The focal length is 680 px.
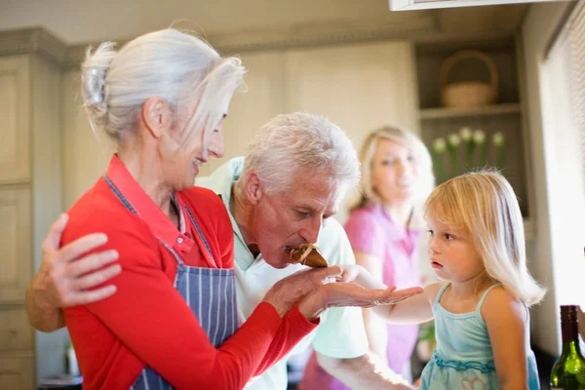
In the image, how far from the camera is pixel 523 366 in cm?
86

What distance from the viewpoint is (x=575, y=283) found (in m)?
2.15

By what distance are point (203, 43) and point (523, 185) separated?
226 centimetres

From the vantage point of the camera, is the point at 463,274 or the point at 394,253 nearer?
the point at 463,274

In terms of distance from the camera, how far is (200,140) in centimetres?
85

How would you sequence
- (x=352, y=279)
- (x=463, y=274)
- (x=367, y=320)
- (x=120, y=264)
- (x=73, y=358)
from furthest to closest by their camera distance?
(x=73, y=358) > (x=367, y=320) > (x=352, y=279) > (x=463, y=274) > (x=120, y=264)

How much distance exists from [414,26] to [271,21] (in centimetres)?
63

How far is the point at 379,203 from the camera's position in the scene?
1.96 m

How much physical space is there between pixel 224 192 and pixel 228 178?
0.11 ft

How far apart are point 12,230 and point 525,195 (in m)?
2.08

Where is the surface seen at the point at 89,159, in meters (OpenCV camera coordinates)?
(-0.87, -0.15, 2.93)

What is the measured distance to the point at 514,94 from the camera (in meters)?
2.93

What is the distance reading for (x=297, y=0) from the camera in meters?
3.01

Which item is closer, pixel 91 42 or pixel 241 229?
pixel 241 229

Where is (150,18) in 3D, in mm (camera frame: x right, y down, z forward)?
(-633, -790, 3051)

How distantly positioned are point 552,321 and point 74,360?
1867 mm

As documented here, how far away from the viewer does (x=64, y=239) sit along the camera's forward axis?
80 cm

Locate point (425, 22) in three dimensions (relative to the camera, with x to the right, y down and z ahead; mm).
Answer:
(537, -694, 2758)

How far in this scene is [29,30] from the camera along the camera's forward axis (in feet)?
8.75

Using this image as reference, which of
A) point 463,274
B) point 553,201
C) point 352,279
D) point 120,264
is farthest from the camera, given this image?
point 553,201

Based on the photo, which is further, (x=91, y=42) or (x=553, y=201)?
(x=91, y=42)

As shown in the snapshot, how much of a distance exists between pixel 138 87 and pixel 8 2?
2484 mm

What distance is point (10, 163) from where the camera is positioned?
2.72 meters
